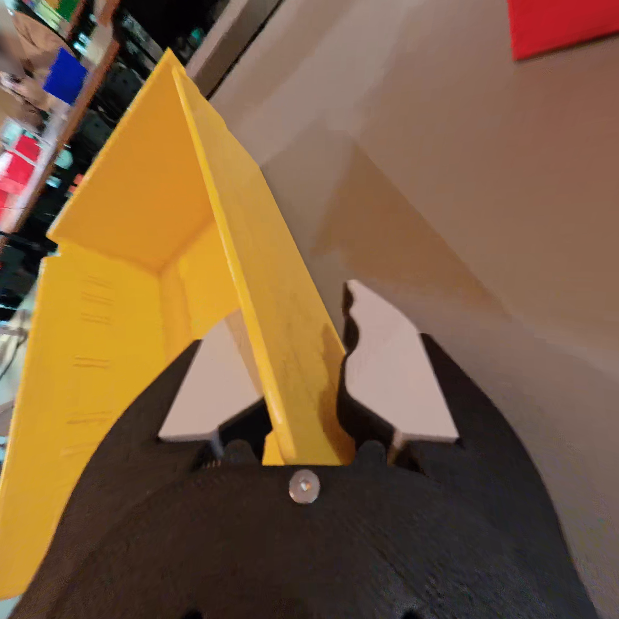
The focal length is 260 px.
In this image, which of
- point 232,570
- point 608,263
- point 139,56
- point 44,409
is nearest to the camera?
point 232,570

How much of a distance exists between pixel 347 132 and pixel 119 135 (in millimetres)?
181

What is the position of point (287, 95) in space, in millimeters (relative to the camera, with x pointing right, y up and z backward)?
(-23, 227, -275)

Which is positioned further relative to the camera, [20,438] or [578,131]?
[20,438]

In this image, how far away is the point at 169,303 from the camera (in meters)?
0.281

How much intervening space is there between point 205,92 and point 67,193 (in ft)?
5.904

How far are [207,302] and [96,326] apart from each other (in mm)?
97

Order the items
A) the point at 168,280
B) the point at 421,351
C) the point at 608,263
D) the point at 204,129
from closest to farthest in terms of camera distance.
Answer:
the point at 421,351 → the point at 608,263 → the point at 204,129 → the point at 168,280

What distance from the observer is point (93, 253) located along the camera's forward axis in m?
0.265

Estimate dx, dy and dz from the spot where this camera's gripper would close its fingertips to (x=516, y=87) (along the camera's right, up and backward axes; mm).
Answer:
(122, 120, -7)

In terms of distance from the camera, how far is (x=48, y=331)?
0.203 m

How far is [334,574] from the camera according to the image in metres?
0.040

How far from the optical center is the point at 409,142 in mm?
181

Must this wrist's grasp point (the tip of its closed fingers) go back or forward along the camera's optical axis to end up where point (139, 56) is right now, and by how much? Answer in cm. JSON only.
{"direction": "forward", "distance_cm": 125.0}

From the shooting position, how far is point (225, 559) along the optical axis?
41 millimetres

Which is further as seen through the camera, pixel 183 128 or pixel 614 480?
pixel 183 128

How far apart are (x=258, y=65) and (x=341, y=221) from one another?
0.937 feet

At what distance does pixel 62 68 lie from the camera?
1.190 metres

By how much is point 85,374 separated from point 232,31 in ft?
1.699

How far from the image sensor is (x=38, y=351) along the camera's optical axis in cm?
19.2

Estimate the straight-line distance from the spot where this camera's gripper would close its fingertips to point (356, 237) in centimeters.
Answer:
6.9

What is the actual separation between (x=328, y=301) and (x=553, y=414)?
127 millimetres

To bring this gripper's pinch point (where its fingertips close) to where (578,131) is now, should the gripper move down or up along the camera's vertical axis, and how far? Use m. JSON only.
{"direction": "up", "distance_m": 0.080}

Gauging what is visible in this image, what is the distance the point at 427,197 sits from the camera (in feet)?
0.538

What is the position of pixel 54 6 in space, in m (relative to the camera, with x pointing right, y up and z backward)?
(-2.308, 2.744, -2.355)

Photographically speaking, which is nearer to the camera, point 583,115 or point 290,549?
point 290,549

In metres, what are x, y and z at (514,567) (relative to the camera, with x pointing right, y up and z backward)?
(0.032, -0.040, -0.040)
